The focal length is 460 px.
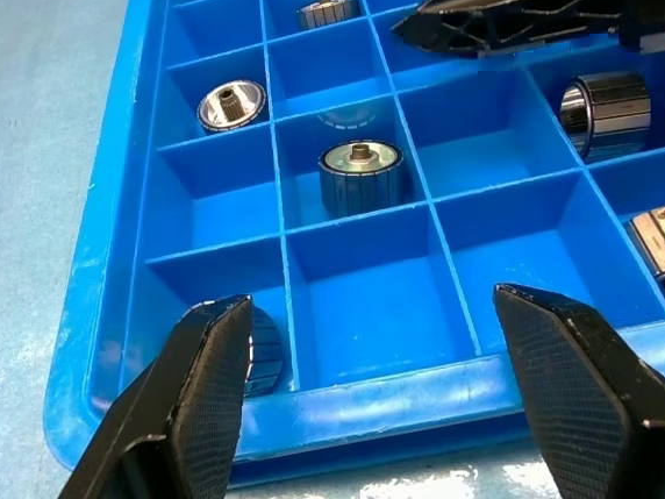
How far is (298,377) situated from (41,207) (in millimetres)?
195

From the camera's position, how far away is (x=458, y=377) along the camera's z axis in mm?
107

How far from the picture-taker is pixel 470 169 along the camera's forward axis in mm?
199

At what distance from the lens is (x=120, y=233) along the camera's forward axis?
14.8cm

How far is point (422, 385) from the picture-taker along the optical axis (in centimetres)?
10.7

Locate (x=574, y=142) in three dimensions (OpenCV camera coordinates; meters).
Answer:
(0.096, -0.042, 0.180)

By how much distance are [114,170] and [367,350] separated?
11.0 centimetres

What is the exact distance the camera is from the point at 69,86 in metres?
0.297

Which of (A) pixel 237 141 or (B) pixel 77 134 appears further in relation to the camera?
(B) pixel 77 134

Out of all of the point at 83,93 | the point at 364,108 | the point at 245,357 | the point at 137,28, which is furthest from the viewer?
the point at 83,93

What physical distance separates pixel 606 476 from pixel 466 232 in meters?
0.110

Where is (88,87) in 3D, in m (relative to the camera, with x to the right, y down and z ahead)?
(-0.158, -0.105, 0.292)

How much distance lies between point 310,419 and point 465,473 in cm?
6.4

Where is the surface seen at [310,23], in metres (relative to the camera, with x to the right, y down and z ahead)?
(-0.011, -0.119, 0.239)

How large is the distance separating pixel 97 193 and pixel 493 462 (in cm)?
15.6

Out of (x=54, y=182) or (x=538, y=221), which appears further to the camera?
(x=54, y=182)

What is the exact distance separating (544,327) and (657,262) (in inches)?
2.99

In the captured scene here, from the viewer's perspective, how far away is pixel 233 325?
93 millimetres

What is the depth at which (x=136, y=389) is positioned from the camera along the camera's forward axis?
2.73 inches

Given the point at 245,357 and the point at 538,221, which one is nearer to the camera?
the point at 245,357

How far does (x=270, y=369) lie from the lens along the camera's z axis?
150 mm

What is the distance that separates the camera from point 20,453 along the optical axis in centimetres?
17.3

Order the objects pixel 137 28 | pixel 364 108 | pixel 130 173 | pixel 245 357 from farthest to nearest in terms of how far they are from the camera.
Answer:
pixel 137 28
pixel 364 108
pixel 130 173
pixel 245 357
